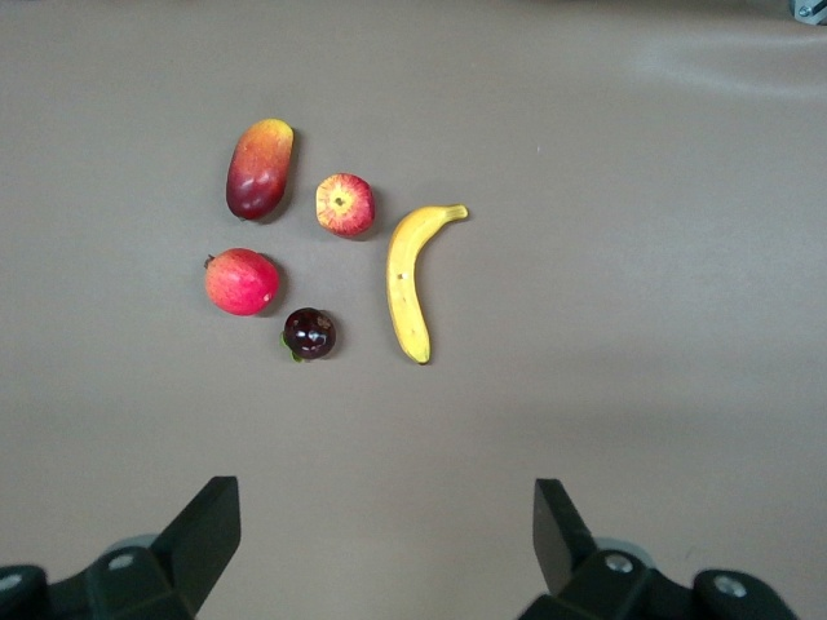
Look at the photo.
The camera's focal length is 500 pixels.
jaws-to-banana translation: Right 1.6 centimetres; up 13.2 centimetres; forward 42.6 centimetres
alignment offset from the gripper axis to the plain pinkish-red round fruit located at 239,280: Left 18.8 centimetres; up 6.6 centimetres
shift to point the fingers at the apple located at 345,209: Left 7.0 centimetres; up 14.4 centimetres
fingertip move to the dark fruit located at 308,335: Left 11.5 centimetres; up 0.4 centimetres; forward 40.8 centimetres
the plain pinkish-red round fruit located at 239,280 depth along approach from fingertips: 39.8 centimetres
gripper advance to level with the apple located at 345,209: 40.0 centimetres
